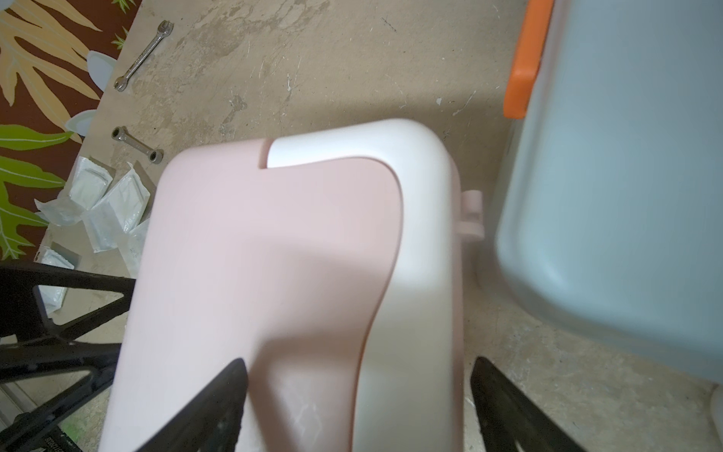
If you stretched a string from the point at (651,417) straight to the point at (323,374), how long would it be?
23.1 centimeters.

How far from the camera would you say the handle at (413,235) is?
8.7 centimeters.

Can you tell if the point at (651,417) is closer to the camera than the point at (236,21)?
Yes.

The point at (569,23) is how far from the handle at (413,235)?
8.9 centimeters.

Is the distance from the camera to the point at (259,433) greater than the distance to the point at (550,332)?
No.

